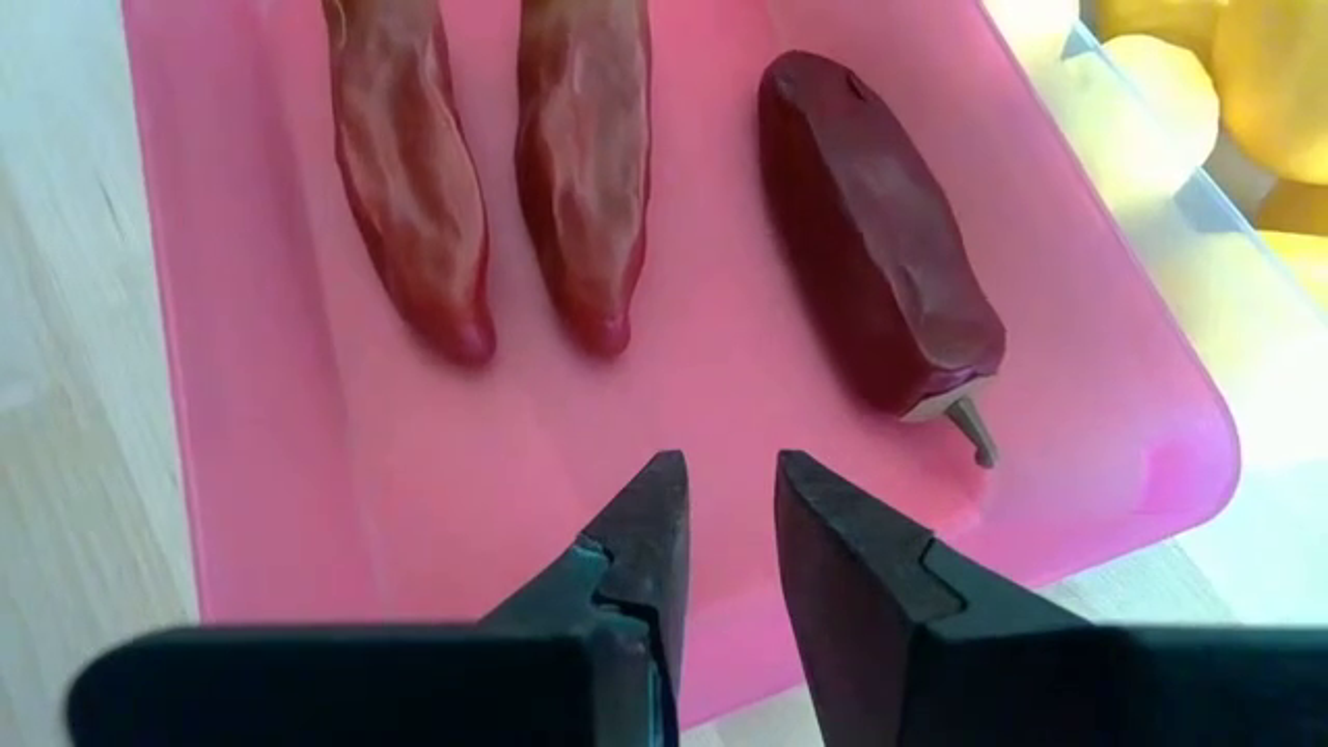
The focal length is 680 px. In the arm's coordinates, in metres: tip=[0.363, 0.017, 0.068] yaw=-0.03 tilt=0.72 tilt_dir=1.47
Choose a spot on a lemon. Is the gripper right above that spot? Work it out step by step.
Lemon: pixel (1270, 42)
Going straight down, the gripper lands at: (684, 538)
Error right in the picture ≈ 0.150 m
Error up in the picture ≈ 0.123 m
Picture right, in the arm's axes = (cos(yaw), sin(yaw)) = (cos(-0.03), sin(-0.03)) = (1.000, -0.030)
Picture up, in the arm's axes = (-sin(yaw), cos(yaw)) = (0.030, 1.000)
Move = error right × picture right + error up × picture up = 0.150 × (1.000, -0.030) + 0.123 × (0.030, 1.000) = (0.154, 0.118) m
Target = tip + move = (0.363, 0.017) + (0.154, 0.118) = (0.517, 0.135) m
Length of the move = √(0.154² + 0.118²) = 0.194 m
Lined up (within 0.02 m)? 0.194 ≥ 0.02, so no
